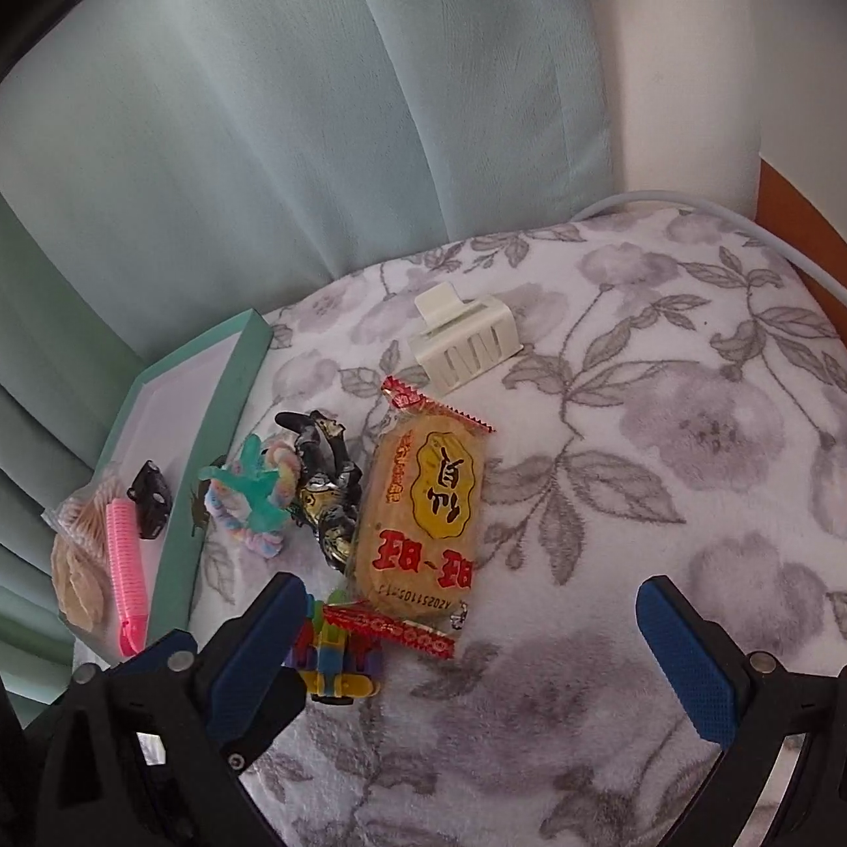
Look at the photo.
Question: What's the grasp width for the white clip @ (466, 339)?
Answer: 2.0 in

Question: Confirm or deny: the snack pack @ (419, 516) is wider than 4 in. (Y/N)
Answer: N

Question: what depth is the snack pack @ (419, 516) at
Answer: 5.4 in

